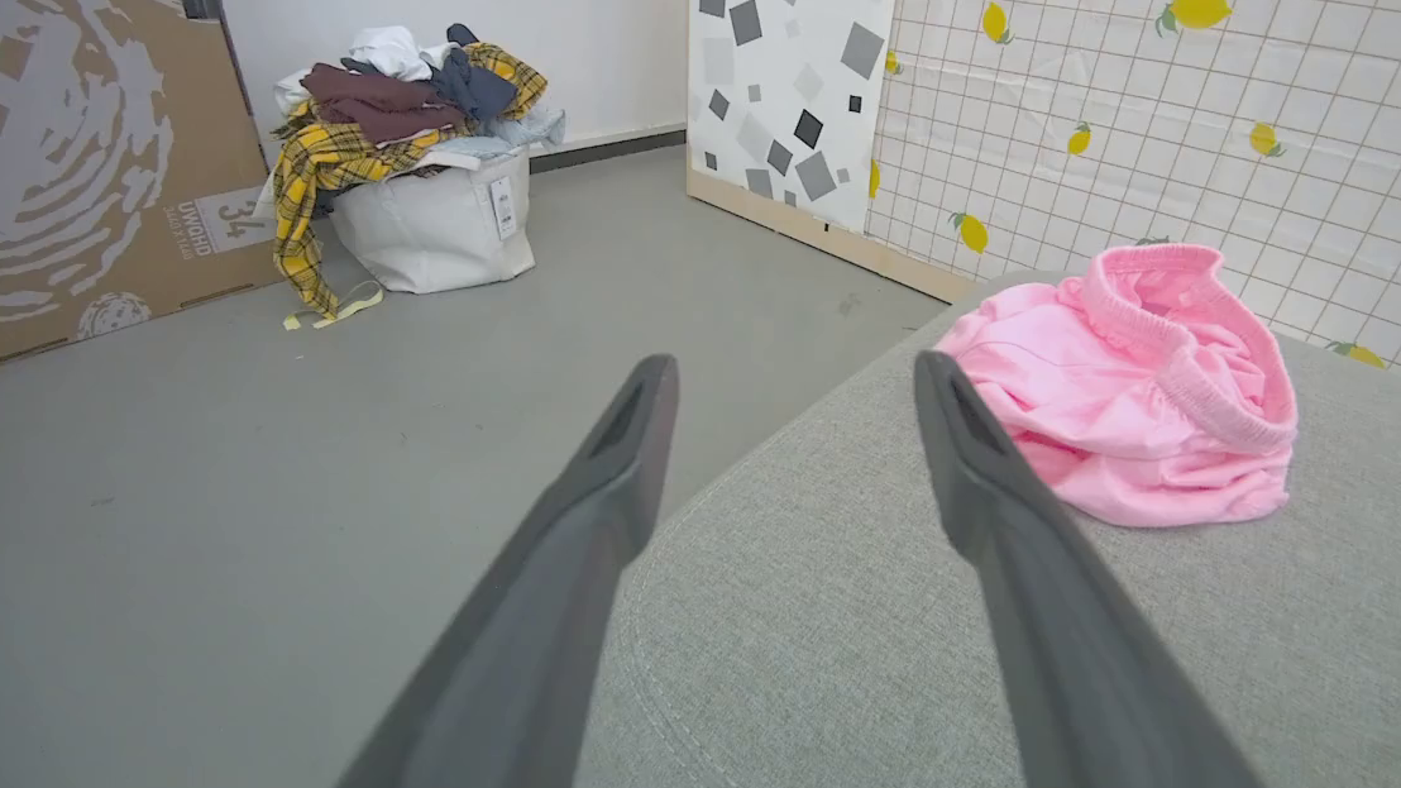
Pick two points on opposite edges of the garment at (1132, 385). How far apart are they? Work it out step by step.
Physical size: about 14.9 cm
Edge pixels: (1065, 279), (1219, 521)
Size in pixels = sqrt((1219 - 1065)^2 + (521 - 279)^2) = 287 px
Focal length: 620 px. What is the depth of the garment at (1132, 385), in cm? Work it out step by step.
Depth = focal length * physical size / size in pixels = 620 * 14.9 / 287 = 32.2 cm
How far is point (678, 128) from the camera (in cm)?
203.5
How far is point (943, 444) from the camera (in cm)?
9.4
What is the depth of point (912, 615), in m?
0.257
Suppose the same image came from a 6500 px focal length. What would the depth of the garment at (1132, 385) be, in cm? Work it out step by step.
Depth = focal length * physical size / size in pixels = 6500 * 14.9 / 287 = 337.5 cm
